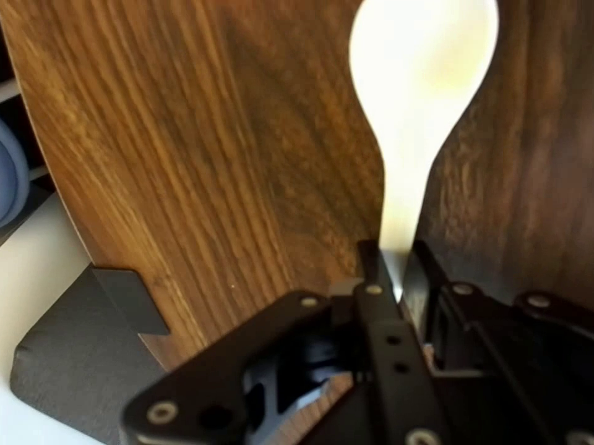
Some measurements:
(1) I want to know how far the wooden spoon at x=413, y=117 is from the point at x=464, y=357. Report lengths in mm. No need to be exact. Digits only.
Solution: 70
(2) I want to know how far the point at x=109, y=254 is from the point at x=69, y=270. Report lengths in mm. No need to be exact. Digits only.
Solution: 1596
(3) I want to know how far the point at x=331, y=146 is from the point at x=427, y=335. Report lengths in mm. No need to be exact. Digits only.
Solution: 70
